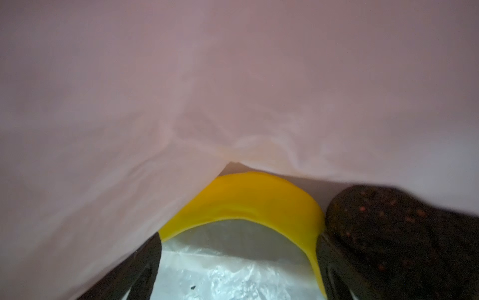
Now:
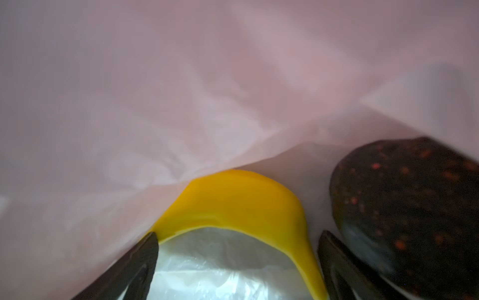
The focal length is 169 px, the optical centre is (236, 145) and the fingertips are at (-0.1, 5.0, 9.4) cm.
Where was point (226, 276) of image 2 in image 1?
[242, 263]
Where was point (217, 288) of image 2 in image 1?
[232, 274]
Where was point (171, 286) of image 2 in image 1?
[188, 267]
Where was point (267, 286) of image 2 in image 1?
[278, 277]
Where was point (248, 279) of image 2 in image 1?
[262, 269]
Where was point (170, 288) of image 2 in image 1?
[186, 268]
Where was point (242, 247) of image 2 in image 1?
[265, 240]
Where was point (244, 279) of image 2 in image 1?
[258, 268]
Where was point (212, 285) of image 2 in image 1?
[228, 270]
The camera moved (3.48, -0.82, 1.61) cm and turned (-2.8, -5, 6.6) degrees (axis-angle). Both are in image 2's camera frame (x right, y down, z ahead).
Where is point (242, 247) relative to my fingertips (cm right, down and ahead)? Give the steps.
Same point in image 1: (265, 240)
Lens distortion: small
Corrected for the turn = (265, 240) rotated by (2.8, 5, -6.6) degrees = (290, 227)
Disparity in x = 290 - 242 = 48 px
Pixels from centre = 290 - 236 = 54 px
Depth = (focal length * move right - pixels from centre * move ahead) / disparity = (169 * 3.48 - 54 * 1.61) / 48 = (588.12 - 86.94) / 48 = 501.18 / 48 = 10.4 cm
Right of the camera: about 0.4 cm
Down from the camera: about 5.9 cm
From the fingertips = (right, down, depth) - fingertips = (0.4, 5.9, 10.4) - (-0.1, 5.0, 9.4) = (0.5, 0.9, 1.0) cm
Would the fingertips close on that exact spot? maybe
